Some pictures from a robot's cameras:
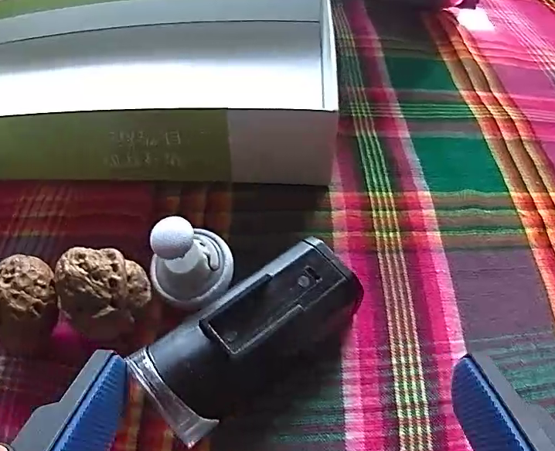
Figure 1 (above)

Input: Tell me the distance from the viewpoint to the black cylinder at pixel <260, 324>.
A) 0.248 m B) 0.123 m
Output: B
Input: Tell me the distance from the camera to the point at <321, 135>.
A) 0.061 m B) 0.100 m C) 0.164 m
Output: C
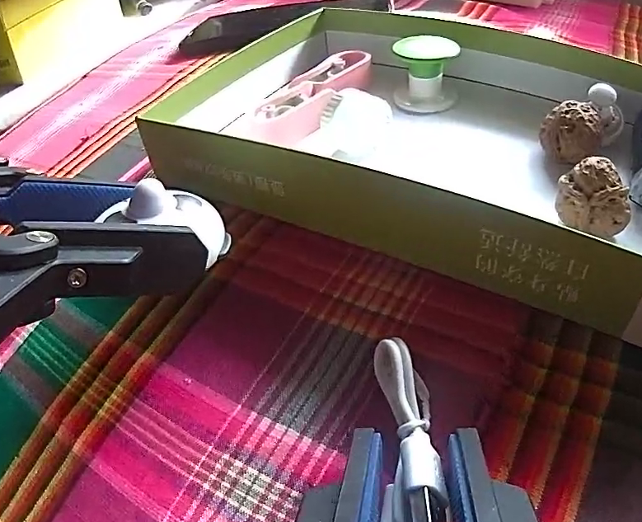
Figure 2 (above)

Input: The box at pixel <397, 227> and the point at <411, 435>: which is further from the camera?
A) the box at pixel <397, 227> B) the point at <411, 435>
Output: A
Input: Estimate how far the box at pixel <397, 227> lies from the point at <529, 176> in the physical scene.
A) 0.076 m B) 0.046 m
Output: A
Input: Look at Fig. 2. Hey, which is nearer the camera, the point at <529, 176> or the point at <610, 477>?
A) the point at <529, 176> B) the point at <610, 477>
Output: B
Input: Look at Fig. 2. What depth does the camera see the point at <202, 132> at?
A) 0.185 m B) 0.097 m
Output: A
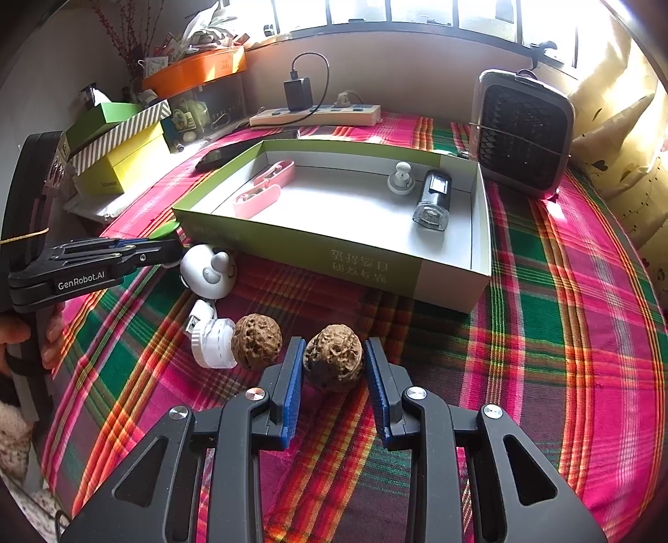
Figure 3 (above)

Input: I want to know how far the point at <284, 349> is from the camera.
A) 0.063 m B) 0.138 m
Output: B
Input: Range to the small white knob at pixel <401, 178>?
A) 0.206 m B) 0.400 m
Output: A
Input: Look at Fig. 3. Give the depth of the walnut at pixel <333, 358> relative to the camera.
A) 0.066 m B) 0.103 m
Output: B
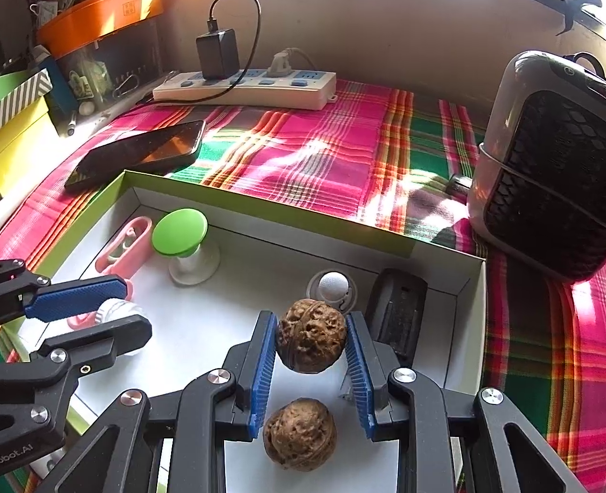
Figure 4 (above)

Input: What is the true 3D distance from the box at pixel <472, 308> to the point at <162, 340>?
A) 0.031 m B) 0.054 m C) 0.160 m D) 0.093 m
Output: C
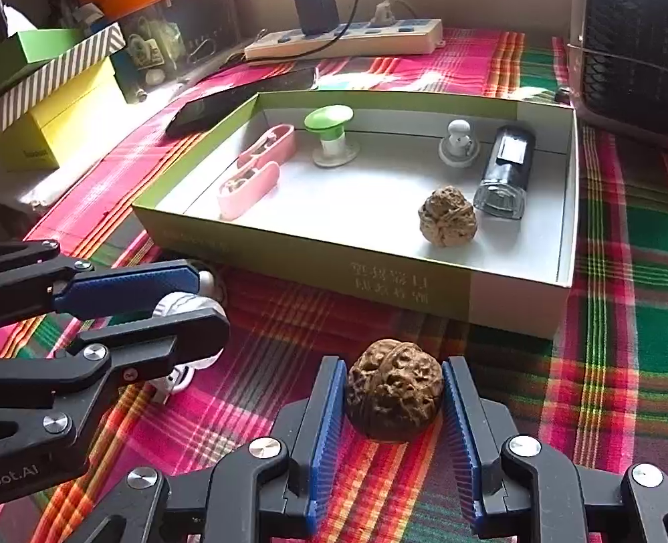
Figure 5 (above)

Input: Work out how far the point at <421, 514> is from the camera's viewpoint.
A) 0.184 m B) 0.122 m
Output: B
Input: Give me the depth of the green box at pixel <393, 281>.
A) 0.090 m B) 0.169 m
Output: B
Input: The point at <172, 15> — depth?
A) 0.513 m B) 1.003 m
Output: A
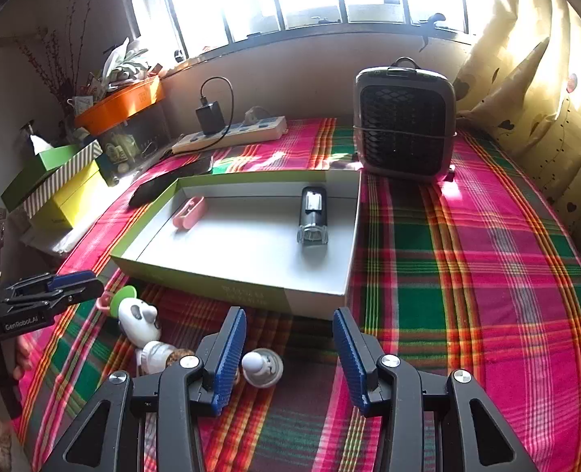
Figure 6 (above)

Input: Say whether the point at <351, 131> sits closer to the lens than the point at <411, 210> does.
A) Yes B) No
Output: B
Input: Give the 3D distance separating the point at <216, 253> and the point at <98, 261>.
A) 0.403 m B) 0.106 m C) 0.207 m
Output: C
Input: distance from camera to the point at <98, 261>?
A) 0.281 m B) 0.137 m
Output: A
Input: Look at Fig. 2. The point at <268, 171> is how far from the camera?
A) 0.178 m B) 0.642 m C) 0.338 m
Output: A
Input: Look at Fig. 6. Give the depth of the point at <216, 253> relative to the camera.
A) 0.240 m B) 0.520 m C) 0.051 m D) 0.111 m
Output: A
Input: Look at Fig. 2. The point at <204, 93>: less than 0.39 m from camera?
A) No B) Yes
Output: B
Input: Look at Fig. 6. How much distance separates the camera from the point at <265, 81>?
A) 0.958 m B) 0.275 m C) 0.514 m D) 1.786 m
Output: C
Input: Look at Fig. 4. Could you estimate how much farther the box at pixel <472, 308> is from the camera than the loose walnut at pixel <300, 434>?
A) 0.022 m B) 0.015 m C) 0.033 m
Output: C
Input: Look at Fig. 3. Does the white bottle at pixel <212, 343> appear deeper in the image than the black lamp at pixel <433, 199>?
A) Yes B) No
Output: B
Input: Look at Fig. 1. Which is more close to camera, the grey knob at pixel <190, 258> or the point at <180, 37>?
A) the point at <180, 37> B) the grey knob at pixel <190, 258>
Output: B
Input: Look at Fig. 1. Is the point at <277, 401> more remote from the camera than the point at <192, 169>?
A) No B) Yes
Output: A
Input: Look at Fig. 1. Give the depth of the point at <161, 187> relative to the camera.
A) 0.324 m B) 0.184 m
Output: B
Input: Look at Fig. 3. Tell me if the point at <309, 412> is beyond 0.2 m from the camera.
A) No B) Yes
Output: A
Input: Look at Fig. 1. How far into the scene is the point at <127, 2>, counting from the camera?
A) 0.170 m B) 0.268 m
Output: B
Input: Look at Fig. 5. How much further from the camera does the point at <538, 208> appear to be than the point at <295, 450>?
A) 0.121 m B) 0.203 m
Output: A
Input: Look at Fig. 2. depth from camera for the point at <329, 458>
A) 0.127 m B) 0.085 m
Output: A
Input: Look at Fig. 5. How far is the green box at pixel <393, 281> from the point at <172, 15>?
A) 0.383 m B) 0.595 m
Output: B
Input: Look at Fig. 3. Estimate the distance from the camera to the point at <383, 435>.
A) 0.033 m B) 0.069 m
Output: B
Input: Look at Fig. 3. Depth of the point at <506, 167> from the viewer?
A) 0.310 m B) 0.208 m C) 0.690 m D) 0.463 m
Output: B
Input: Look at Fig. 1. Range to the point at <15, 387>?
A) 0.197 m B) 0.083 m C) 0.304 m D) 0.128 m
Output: D
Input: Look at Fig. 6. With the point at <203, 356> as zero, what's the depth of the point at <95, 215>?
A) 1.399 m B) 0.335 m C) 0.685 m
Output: B
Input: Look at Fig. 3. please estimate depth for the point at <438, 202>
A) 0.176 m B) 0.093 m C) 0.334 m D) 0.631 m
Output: A
